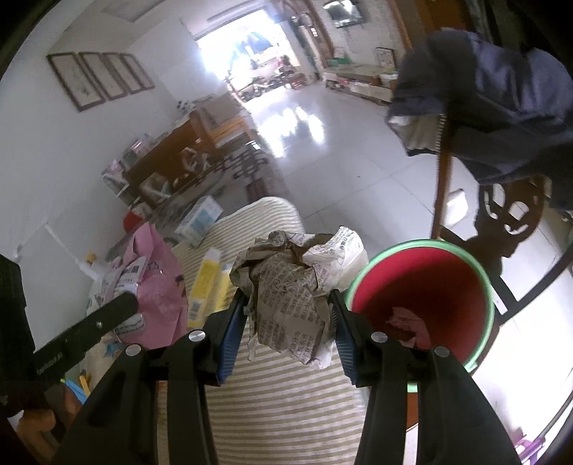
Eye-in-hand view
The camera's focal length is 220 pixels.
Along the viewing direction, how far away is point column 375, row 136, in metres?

1.715 m

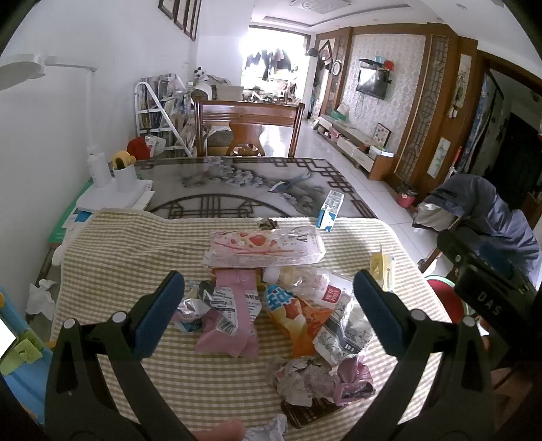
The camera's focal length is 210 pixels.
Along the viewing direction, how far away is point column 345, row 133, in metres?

2.964 m

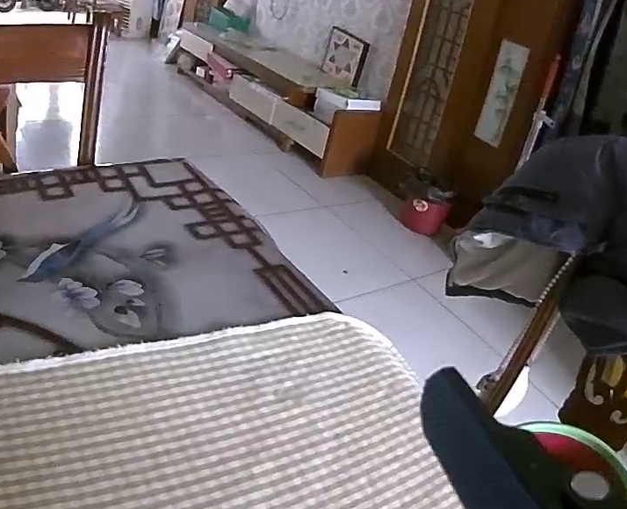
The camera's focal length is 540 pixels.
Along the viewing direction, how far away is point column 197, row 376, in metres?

0.434 m

